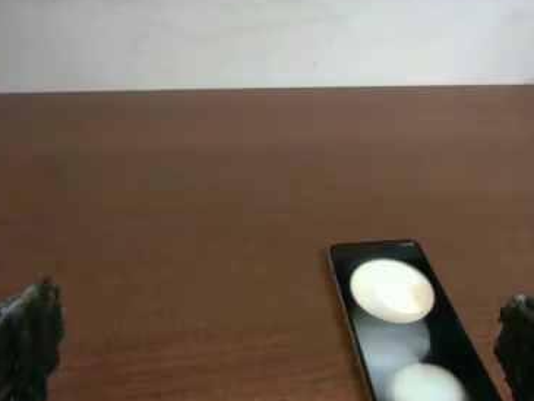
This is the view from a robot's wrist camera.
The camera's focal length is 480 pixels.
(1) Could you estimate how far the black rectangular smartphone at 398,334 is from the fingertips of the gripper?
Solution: I estimate 22.5 cm.
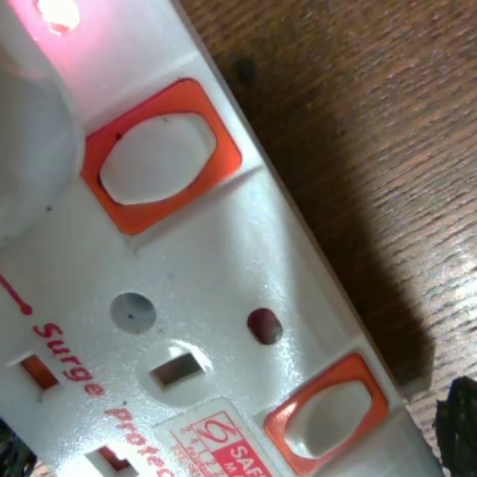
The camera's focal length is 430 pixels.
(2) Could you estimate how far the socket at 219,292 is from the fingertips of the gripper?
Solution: I estimate 3.8 cm.
